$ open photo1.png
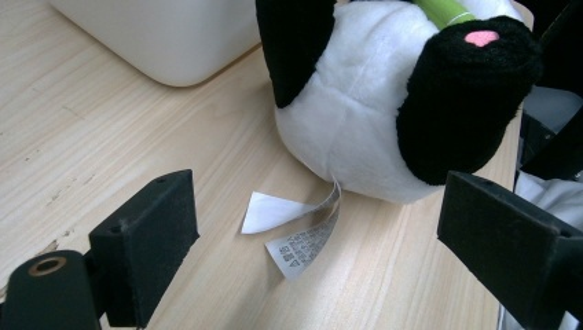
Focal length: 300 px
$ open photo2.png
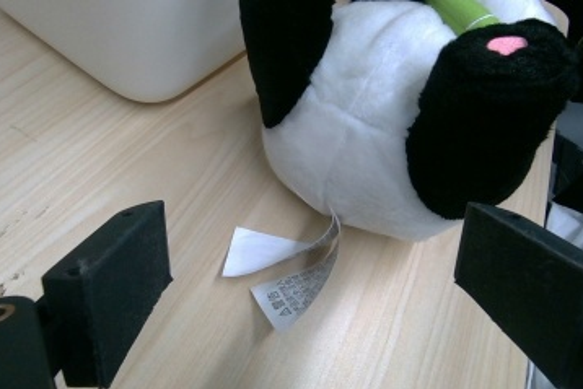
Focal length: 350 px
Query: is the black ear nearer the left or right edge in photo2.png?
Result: Right
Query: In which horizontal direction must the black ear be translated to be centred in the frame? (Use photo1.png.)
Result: Left
